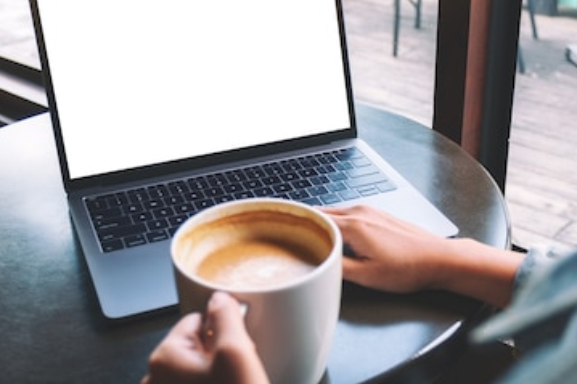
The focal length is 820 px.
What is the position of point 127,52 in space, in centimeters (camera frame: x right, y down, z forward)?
(-19, -16, 96)

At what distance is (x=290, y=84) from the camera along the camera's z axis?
3.34ft

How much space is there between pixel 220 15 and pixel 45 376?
480 mm

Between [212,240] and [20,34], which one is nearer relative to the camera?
[212,240]

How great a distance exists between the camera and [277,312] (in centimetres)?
59

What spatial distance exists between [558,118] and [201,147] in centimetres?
176

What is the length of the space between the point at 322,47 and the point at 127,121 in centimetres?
26

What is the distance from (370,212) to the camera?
831 mm

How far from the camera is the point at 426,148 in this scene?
3.55ft

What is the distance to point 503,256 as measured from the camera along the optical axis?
2.65 ft

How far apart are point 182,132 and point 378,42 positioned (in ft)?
7.53

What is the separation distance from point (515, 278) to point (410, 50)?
2.41 metres

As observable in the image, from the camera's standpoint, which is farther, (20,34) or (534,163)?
(20,34)

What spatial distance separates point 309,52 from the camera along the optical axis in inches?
40.0

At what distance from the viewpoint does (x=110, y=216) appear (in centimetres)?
90

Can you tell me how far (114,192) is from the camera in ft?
3.13

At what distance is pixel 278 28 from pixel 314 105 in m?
0.11

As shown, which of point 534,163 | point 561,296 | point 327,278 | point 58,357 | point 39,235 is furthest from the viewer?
point 534,163

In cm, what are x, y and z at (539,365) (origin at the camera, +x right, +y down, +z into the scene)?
(12, 8, 37)

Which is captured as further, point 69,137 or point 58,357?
point 69,137

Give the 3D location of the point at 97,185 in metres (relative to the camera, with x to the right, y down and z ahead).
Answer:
(-0.22, -0.01, 0.97)

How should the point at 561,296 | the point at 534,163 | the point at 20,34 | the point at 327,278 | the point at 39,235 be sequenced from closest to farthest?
the point at 561,296 → the point at 327,278 → the point at 39,235 → the point at 534,163 → the point at 20,34

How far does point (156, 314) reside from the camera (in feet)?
2.47
